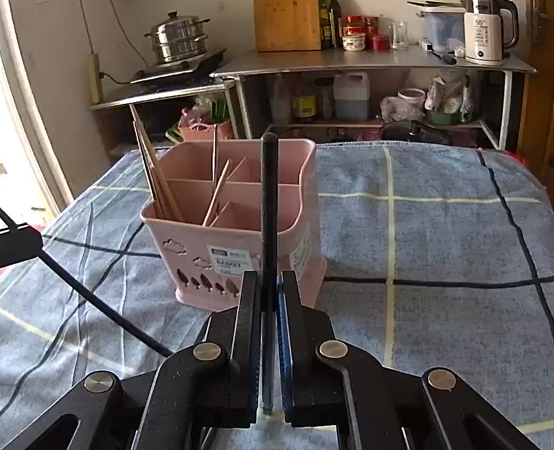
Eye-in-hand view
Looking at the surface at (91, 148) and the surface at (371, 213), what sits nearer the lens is the surface at (371, 213).
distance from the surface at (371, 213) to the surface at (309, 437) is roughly 283 mm
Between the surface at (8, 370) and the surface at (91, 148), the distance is 1389 mm.
